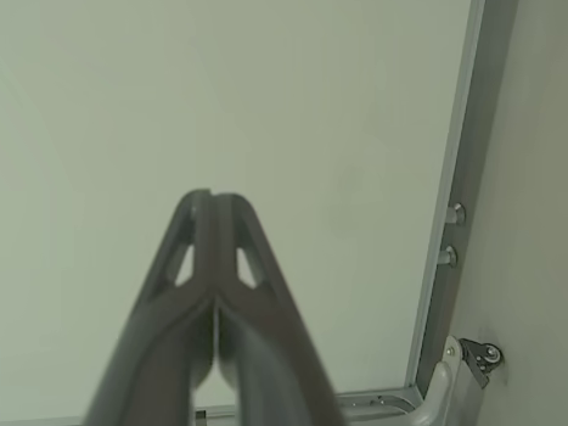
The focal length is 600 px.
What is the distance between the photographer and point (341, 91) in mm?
883

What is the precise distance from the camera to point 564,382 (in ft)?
2.875

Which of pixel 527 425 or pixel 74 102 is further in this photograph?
pixel 527 425

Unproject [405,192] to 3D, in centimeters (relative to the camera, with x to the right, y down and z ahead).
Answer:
(19.2, -3.3, 99.7)

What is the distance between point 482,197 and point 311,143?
0.310 m

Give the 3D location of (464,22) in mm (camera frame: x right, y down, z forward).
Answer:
(252, -269, 863)

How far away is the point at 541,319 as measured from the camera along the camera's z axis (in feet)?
2.992

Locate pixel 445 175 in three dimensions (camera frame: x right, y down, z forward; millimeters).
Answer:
(253, -60, 991)

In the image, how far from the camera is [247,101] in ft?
2.828

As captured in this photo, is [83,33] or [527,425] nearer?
[83,33]

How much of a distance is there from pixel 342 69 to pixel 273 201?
231mm

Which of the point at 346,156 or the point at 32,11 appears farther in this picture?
the point at 346,156

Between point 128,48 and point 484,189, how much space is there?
24.02 inches

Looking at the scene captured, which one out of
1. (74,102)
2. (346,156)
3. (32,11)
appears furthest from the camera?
(346,156)

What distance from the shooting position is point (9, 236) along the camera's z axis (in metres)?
0.899

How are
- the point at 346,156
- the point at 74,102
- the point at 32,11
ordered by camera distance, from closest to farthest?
the point at 32,11 → the point at 74,102 → the point at 346,156

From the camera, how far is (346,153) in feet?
3.082

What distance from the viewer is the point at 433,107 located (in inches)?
36.43

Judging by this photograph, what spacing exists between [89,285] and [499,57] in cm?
73.2

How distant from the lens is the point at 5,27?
736mm

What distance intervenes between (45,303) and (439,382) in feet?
2.189

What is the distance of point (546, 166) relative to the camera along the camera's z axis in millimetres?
857

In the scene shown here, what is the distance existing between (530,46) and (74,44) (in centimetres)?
62.6
